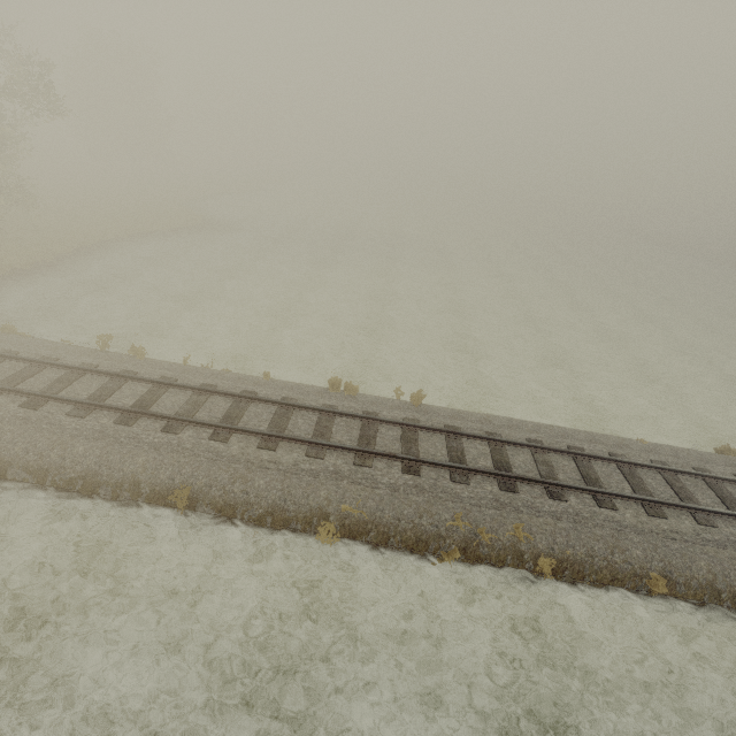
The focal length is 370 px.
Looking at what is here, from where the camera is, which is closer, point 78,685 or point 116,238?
point 78,685

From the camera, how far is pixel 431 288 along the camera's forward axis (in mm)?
28219

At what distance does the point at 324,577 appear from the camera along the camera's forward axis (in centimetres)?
906

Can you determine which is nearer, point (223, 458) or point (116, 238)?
point (223, 458)

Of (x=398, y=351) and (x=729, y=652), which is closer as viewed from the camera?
(x=729, y=652)

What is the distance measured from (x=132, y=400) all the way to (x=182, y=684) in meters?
7.79

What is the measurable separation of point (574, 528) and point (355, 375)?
10.1 metres

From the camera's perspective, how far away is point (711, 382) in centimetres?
2114

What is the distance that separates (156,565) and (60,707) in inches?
104

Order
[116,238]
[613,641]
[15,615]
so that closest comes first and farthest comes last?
[15,615] < [613,641] < [116,238]

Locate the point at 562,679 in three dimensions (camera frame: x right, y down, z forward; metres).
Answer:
(4.21, 6.71, 7.94)

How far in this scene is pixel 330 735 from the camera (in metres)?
6.71

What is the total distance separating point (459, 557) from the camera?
9336 mm

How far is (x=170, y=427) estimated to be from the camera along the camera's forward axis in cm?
1077

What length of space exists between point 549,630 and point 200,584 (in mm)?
8270

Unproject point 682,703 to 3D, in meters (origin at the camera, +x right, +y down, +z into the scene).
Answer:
(6.72, 7.16, 7.86)

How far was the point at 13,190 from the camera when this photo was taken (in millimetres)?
22000

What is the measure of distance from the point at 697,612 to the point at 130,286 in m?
26.7

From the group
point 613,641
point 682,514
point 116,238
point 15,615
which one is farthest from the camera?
point 116,238

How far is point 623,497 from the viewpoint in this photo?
10.8 metres
